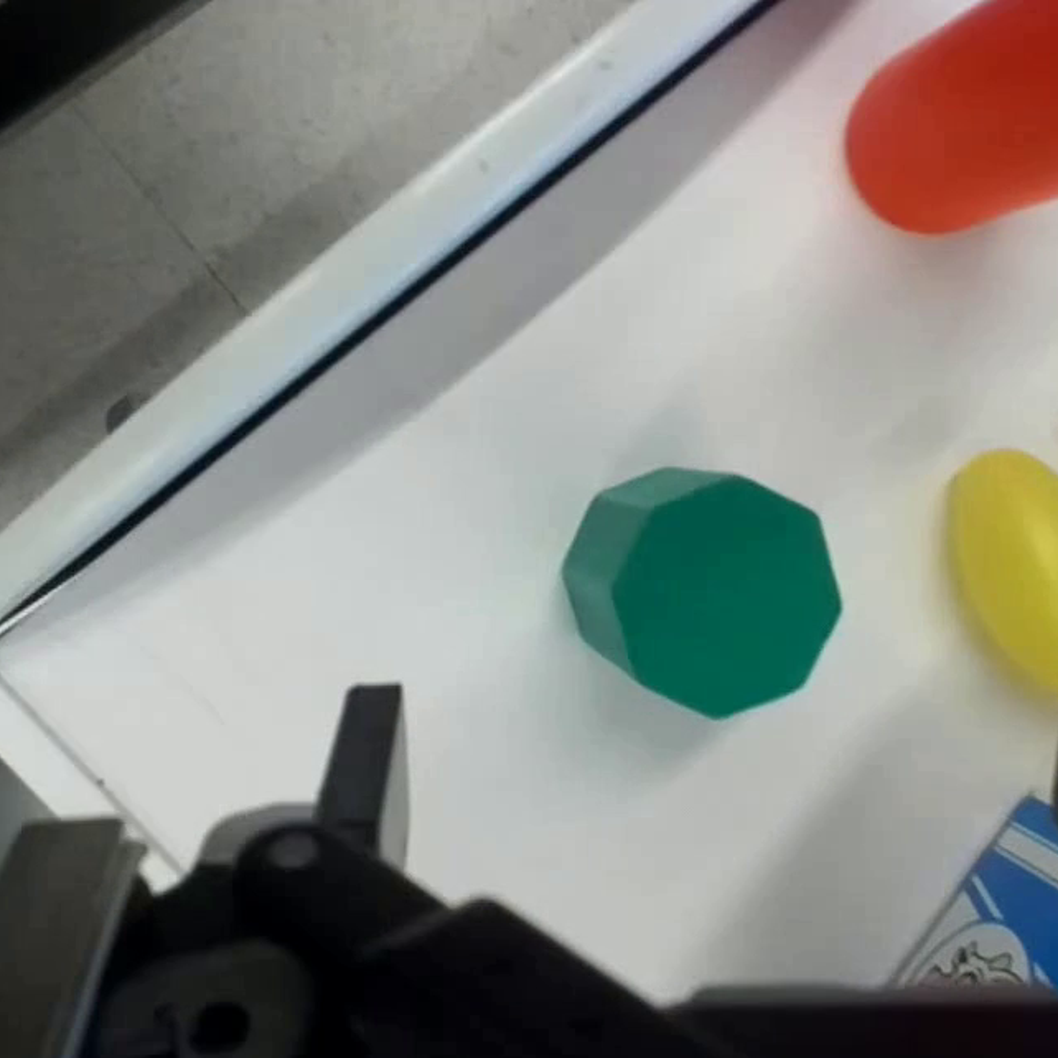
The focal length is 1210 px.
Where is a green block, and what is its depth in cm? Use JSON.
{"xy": [701, 582], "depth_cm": 20.0}
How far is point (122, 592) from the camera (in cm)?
21.9
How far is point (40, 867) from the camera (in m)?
0.107
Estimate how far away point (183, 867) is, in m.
0.227
